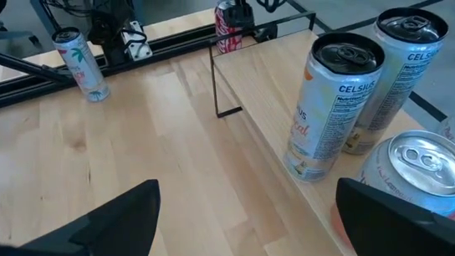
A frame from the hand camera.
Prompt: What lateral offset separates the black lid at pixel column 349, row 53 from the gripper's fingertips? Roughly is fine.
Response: Right: 9 cm

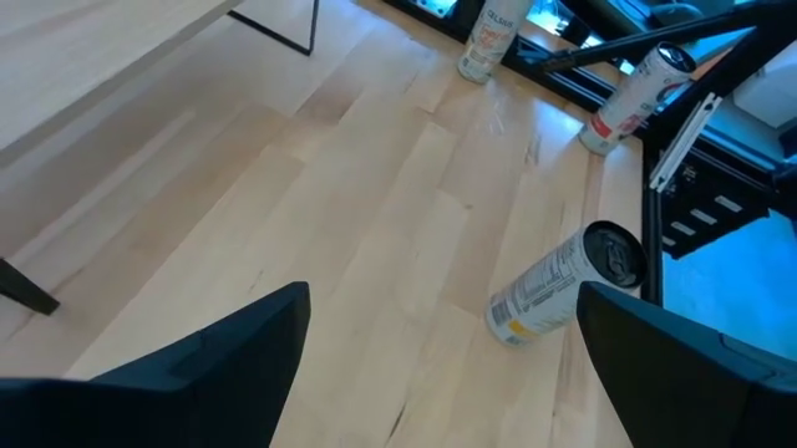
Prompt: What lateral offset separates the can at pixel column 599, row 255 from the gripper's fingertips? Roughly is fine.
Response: Right: 13 cm

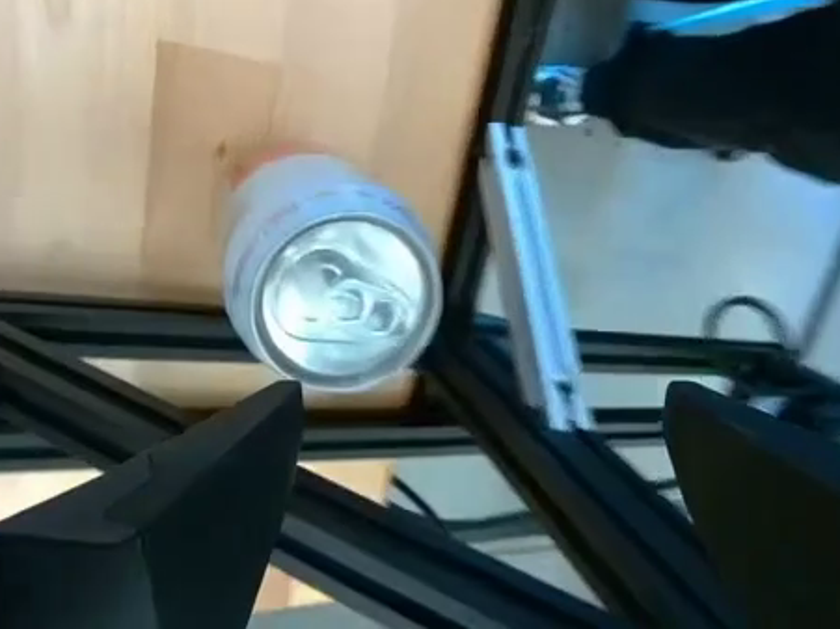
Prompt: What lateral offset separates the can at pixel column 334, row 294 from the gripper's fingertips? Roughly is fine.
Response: Left: 4 cm

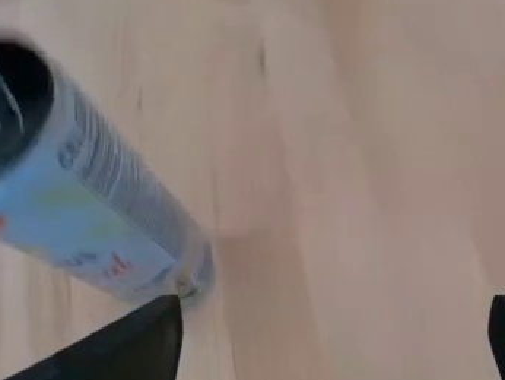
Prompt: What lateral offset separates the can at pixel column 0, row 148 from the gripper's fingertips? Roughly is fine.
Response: Left: 9 cm

